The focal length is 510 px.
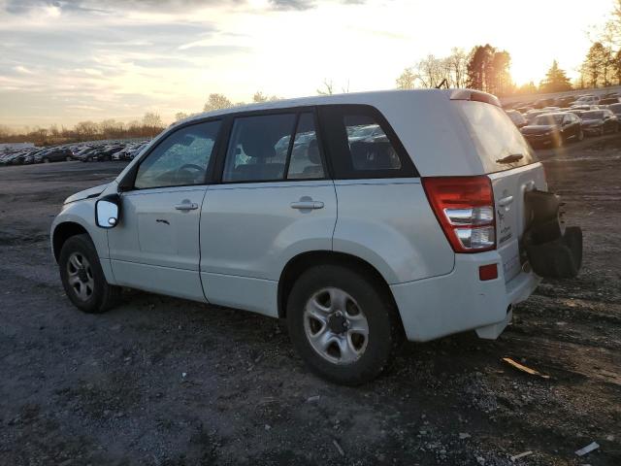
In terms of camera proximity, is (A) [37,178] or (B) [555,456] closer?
(B) [555,456]

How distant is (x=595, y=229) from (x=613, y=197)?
10.6 ft

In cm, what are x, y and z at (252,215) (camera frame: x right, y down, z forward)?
(-39, -12, 344)

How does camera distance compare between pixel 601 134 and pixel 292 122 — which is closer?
pixel 292 122

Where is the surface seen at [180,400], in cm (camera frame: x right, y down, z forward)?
(-84, 109, 329)

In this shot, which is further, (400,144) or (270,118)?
(270,118)

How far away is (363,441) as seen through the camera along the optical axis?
2742 millimetres

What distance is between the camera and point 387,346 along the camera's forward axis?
9.94 ft

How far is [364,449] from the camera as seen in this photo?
2.68m

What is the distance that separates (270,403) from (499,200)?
1.86 m

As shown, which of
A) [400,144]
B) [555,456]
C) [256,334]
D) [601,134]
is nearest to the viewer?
[555,456]

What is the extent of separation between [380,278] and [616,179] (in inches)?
464

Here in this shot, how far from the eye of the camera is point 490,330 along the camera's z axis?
9.58 feet

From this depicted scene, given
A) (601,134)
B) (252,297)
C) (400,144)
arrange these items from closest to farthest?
1. (400,144)
2. (252,297)
3. (601,134)

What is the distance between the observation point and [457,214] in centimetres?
277

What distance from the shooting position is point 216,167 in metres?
3.78

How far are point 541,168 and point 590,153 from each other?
18380 millimetres

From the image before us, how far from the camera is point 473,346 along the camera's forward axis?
12.3ft

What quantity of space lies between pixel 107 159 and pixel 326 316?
55627mm

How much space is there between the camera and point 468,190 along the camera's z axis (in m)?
2.77

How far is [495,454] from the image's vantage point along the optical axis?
2557 millimetres

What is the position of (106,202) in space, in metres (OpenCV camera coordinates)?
(-1.76, -0.26, 4.36)

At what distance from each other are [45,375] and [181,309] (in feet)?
4.68
